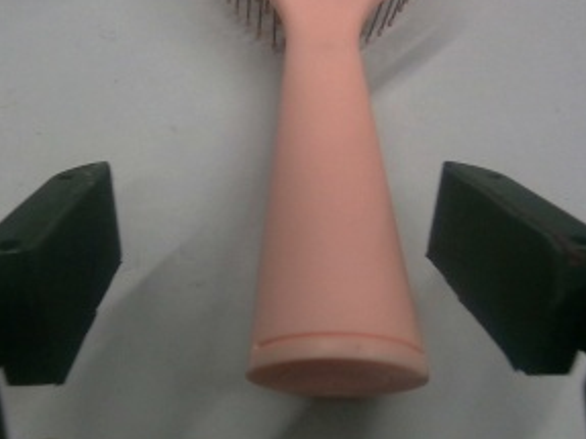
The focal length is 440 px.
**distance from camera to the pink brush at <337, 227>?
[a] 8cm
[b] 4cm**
a

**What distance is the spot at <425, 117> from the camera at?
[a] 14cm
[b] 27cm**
a

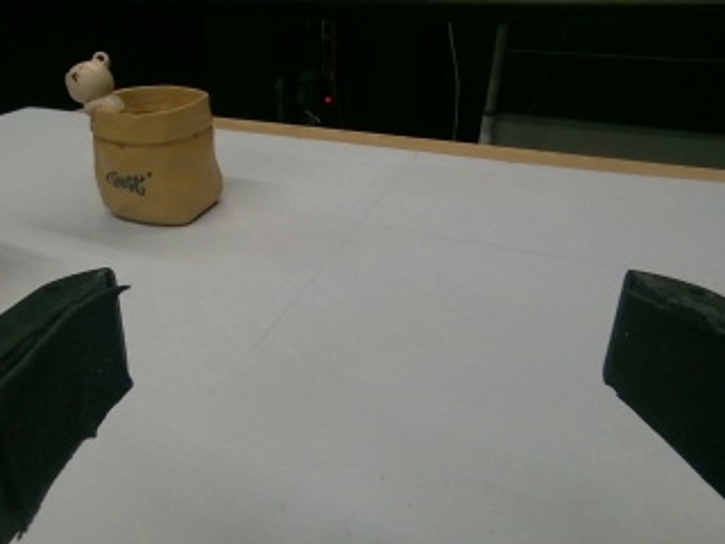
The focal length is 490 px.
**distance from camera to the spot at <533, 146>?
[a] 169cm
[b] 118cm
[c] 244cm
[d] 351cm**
a

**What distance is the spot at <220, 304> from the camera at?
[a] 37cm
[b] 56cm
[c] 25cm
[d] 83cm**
c

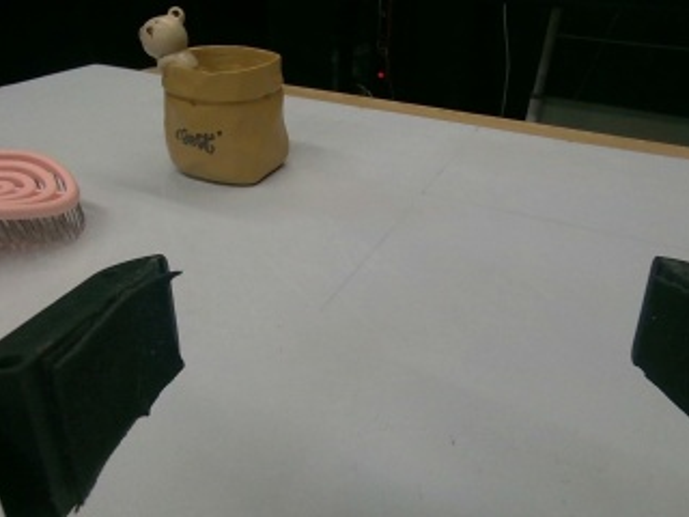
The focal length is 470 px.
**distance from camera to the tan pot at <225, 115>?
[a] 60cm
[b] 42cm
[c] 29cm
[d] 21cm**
c

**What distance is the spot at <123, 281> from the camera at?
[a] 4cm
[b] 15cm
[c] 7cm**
c

